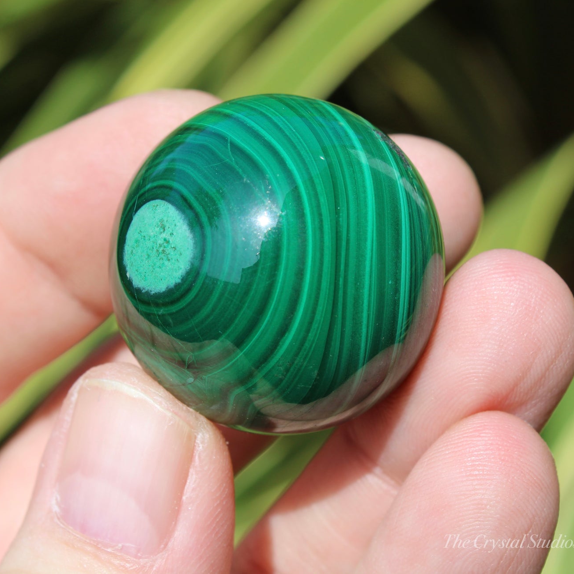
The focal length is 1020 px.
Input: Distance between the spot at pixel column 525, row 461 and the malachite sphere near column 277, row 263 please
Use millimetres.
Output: 35 mm.
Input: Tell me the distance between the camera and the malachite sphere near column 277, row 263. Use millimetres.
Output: 95 mm.
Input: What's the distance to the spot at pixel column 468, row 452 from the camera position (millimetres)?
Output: 108 mm.
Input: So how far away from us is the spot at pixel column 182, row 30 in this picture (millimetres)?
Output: 142 mm.
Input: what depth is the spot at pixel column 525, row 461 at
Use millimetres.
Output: 106 mm.
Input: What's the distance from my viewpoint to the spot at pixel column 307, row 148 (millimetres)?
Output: 98 mm.
